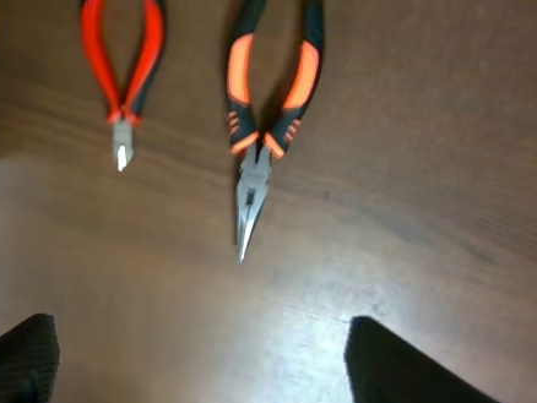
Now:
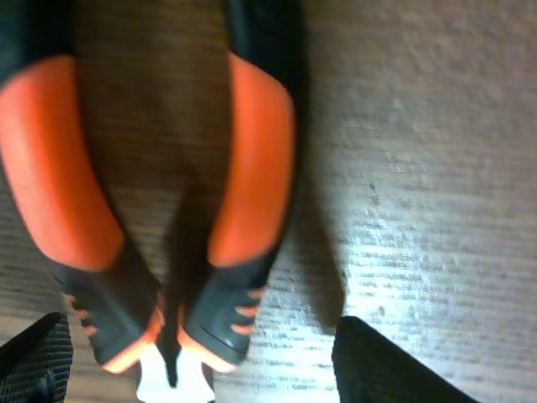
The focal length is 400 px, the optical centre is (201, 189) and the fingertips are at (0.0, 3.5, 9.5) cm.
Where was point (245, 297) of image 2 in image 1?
[293, 122]
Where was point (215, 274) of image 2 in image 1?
[283, 114]
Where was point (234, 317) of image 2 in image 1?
[287, 130]
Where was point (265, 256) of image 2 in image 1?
[303, 105]
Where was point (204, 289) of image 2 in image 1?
[277, 121]
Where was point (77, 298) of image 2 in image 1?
[237, 113]
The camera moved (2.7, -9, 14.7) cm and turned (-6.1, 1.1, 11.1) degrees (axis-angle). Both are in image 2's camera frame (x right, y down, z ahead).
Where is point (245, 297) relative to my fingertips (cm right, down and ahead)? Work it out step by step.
Same point in image 1: (293, 122)
Lens distortion: small
With the camera's turn undone = (293, 122) rotated by (6.1, -1.1, -11.1) degrees = (268, 62)
Disparity in y = 62 - 297 = -235 px
Pixels from centre = 62 - 189 = -127 px
Depth = (focal length * move down - pixels from centre * move ahead) / disparity = (400 * (-9) - (-127) * 14.7) / (-235) = (-3600 - (-1866.9)) / (-235) = -1733.1 / (-235) = 7.4 cm
Right of the camera = (x - centre x) * depth / focal length = (245 - 201) * 7.4 / 400 = 0.8 cm
Down from the camera = (y - centre y) * depth / focal length = (297 - 189) * 7.4 / 400 = 2.0 cm
From the fingertips = (right, down, depth) - fingertips = (0.8, 2.0, 7.4) - (0.0, 3.5, 9.5) = (0.8, -1.5, -2.1) cm
Between the fingers? no
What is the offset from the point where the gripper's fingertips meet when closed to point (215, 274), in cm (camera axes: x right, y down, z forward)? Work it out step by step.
Same point in image 1: (283, 114)
Lens distortion: small
With the camera's turn undone = (283, 114) rotated by (6.1, -1.1, -11.1) degrees = (257, 55)
Disparity in y = 55 - 274 = -219 px
Pixels from centre = 55 - 189 = -134 px
Depth = (focal length * move down - pixels from centre * move ahead) / disparity = (400 * (-9) - (-134) * 14.7) / (-219) = (-3600 - (-1969.8)) / (-219) = -1630.2 / (-219) = 7.4 cm
Right of the camera = (x - centre x) * depth / focal length = (215 - 201) * 7.4 / 400 = 0.3 cm
Down from the camera = (y - centre y) * depth / focal length = (274 - 189) * 7.4 / 400 = 1.6 cm
From the fingertips = (right, down, depth) - fingertips = (0.3, 1.6, 7.4) - (0.0, 3.5, 9.5) = (0.3, -1.9, -2.1) cm
Between the fingers? no
